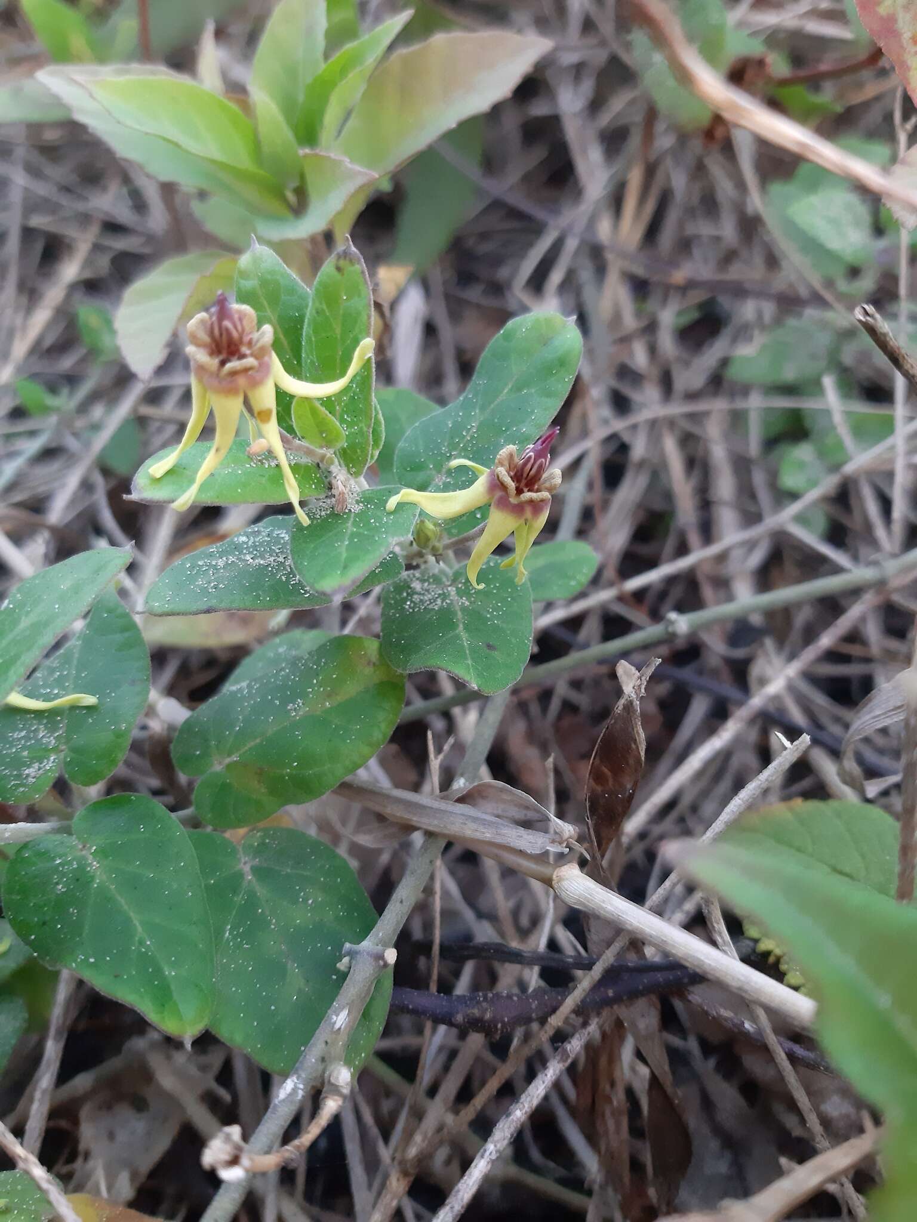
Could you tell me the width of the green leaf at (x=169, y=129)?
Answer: That'd be about 0.7 in.
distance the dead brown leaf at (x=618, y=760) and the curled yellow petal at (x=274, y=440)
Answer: I'd say 2.5 in.
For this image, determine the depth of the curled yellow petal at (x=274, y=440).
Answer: 4.6 in, roughly.
